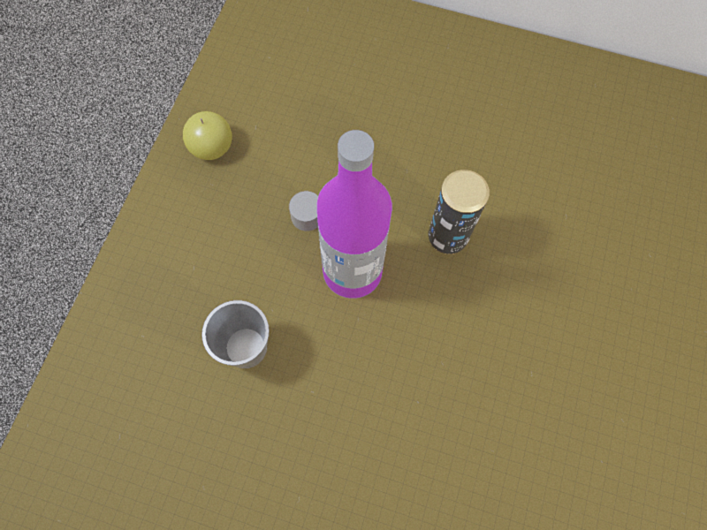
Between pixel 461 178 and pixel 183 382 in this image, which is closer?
pixel 461 178

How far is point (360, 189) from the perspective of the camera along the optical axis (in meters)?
0.56

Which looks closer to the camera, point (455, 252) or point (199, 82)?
point (455, 252)

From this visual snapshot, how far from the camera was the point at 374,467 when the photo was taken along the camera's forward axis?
2.349 ft

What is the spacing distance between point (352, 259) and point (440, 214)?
133mm

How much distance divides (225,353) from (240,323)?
0.04 metres

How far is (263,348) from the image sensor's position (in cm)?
69.3

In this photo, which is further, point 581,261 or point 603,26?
point 603,26

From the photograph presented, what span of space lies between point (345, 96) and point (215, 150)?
0.683 ft

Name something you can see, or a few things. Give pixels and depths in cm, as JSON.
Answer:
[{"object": "bottle", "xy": [353, 220], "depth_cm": 59.4}, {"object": "can", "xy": [458, 211], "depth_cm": 69.0}]

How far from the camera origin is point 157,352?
2.496ft

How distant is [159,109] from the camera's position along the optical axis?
1.86 meters

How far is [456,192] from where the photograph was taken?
2.270 feet

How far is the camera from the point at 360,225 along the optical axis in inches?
23.60

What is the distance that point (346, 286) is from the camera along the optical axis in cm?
74.7

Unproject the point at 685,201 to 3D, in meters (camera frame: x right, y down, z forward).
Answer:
(0.447, -0.085, 0.840)

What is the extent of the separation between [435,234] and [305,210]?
167 mm

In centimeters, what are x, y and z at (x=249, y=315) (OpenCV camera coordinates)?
(-12.2, 5.9, 73.0)
